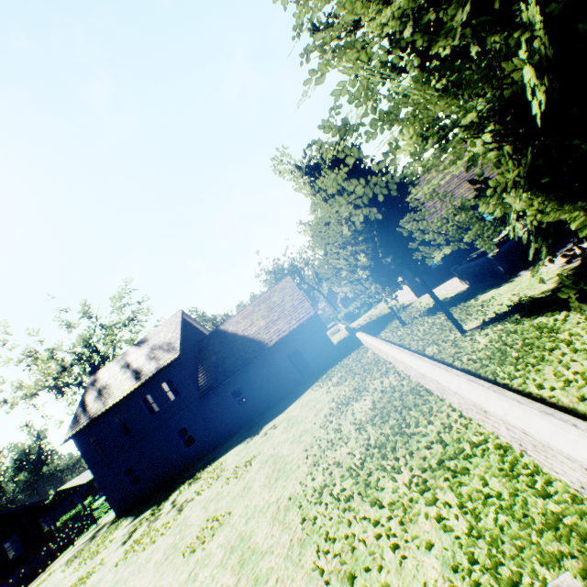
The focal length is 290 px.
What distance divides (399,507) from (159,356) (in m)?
22.8

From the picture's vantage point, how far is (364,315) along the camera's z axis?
36.1 meters

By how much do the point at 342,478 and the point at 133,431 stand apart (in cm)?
2167

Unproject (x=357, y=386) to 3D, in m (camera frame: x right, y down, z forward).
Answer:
(2.42, 3.54, 11.16)

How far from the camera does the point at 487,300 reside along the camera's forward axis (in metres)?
10.3

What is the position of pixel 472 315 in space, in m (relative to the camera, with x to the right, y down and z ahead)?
(6.00, 0.75, 9.82)

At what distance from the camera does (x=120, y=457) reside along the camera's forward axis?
21.9m

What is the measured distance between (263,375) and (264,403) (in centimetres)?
195

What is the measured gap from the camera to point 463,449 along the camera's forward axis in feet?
14.8

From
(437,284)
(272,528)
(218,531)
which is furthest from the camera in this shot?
(437,284)

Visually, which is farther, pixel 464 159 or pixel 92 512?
pixel 92 512

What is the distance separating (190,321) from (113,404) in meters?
9.36

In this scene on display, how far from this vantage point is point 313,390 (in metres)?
15.9

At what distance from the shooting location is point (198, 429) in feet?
70.6

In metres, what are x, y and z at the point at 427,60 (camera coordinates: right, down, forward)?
(1.44, -2.49, 3.14)

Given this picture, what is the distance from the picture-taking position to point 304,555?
479 cm

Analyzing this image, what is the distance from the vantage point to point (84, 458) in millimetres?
22219

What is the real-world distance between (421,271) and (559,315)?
3.29m

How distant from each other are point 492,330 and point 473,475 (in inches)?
192

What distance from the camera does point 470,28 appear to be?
274 cm

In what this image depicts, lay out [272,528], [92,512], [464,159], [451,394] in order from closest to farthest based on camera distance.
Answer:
[464,159] < [451,394] < [272,528] < [92,512]

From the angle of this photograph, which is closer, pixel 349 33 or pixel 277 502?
pixel 349 33

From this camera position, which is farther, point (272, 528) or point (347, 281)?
point (347, 281)
